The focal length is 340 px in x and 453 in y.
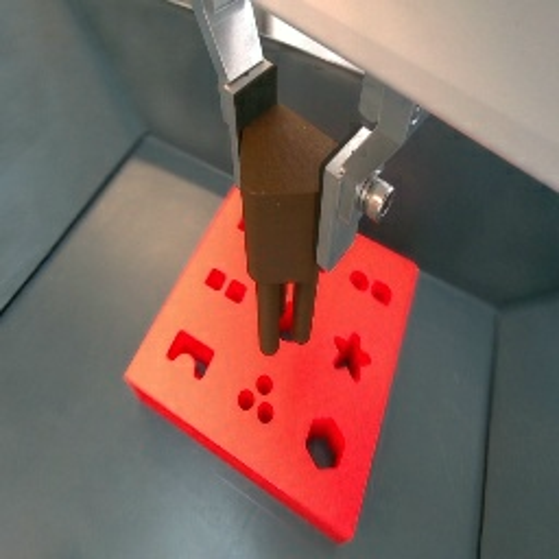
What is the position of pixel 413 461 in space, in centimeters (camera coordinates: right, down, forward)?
(14.3, 13.9, 34.4)

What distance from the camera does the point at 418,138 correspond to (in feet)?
1.215

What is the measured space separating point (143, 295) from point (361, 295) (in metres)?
0.255

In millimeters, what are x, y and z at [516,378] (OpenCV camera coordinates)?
(260, 80, 361)

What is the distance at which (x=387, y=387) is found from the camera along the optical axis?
1.061ft

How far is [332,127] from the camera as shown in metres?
0.405

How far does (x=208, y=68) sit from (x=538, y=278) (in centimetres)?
43.3

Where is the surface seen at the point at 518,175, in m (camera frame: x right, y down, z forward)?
(0.249, -0.079, 0.342)

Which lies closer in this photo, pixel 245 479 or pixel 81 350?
pixel 245 479

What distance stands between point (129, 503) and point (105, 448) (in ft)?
0.160

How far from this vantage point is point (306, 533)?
31.4cm

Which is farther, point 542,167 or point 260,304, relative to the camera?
point 260,304

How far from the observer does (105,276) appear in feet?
1.376

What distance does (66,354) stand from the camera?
0.376 m

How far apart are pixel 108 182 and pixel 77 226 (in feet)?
0.216

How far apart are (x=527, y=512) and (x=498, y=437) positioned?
5.6cm

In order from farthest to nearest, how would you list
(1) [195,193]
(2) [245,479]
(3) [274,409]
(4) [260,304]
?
(1) [195,193], (2) [245,479], (3) [274,409], (4) [260,304]

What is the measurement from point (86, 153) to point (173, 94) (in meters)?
0.134

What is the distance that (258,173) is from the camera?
12.1 cm

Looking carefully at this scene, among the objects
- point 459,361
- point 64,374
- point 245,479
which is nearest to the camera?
point 245,479

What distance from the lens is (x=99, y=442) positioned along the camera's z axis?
13.36 inches

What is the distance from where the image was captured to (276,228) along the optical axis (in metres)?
0.128

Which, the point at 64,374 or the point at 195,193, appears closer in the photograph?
the point at 64,374
